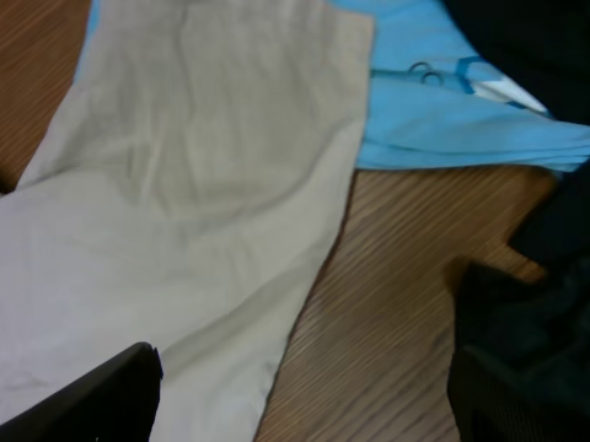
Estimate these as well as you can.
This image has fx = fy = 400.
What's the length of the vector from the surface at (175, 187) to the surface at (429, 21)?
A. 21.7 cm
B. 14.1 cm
A
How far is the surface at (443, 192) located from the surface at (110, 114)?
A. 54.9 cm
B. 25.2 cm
B
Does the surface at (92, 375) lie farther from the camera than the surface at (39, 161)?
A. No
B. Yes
A
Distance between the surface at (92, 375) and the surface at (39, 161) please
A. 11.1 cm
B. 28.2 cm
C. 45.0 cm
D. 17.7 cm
B
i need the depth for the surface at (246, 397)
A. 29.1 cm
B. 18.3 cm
A
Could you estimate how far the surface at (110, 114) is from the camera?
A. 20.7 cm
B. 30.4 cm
B
